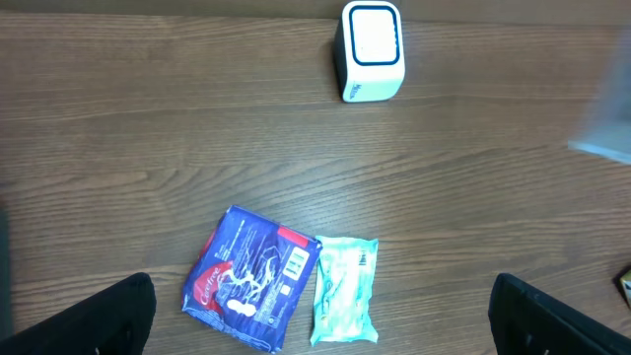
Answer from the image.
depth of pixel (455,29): 59 cm.
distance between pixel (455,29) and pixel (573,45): 26 cm.
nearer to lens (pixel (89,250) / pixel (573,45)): Pixel (89,250).
